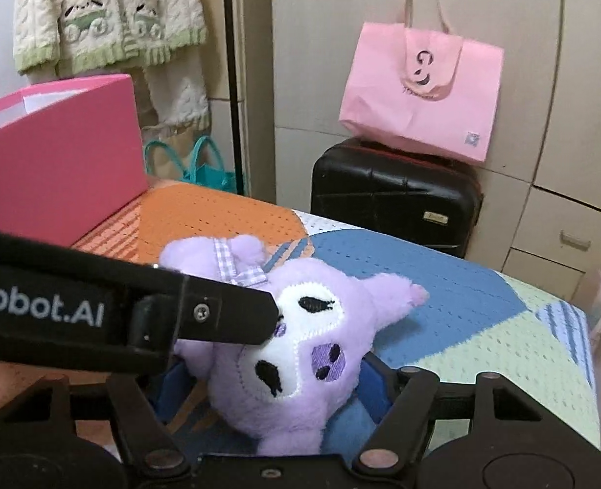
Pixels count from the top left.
Operator: Report the depth value at the pink bag near [417, 93].
[a] 67.5cm [b] 136.2cm
Robot: a
Operator: Report the depth value at the teal bag near [207, 172].
[a] 109.7cm [b] 203.5cm
Robot: a
Operator: Report the depth value at the pink box near [31, 176].
[a] 19.4cm [b] 12.3cm
Robot: a
Operator: Report the depth value at point [342, 149].
[a] 170.5cm [b] 78.3cm [c] 35.9cm [d] 16.5cm
Robot: b
